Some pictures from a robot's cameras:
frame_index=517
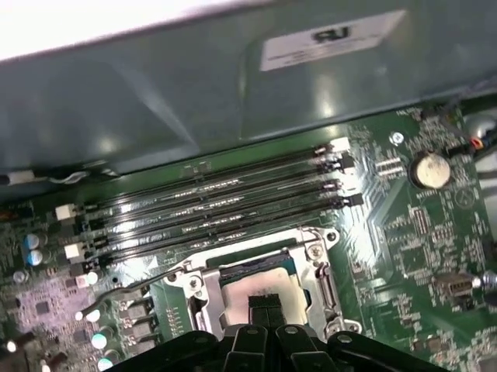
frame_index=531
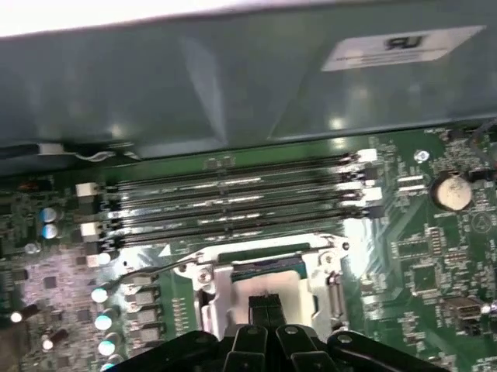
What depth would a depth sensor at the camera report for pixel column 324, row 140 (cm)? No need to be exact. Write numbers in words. eighteen centimetres
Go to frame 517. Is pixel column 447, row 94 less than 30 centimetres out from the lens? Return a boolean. true
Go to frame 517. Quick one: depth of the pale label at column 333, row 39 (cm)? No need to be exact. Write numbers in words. seven centimetres
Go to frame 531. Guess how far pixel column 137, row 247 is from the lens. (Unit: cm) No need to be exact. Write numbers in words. seventeen centimetres
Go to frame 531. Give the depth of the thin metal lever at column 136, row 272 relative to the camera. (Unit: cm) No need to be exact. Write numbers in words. seventeen centimetres
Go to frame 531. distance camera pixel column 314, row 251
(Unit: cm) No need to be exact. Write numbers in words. seventeen centimetres
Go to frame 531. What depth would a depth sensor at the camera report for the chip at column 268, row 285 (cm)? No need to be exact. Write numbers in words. eighteen centimetres
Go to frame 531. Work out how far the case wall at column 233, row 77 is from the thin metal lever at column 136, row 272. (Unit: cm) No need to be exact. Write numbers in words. fourteen centimetres
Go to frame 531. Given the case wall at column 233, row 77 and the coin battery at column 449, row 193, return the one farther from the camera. the coin battery
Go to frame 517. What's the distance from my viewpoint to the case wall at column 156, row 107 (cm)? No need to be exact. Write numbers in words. nine centimetres
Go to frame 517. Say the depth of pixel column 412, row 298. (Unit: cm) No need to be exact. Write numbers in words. eighteen centimetres
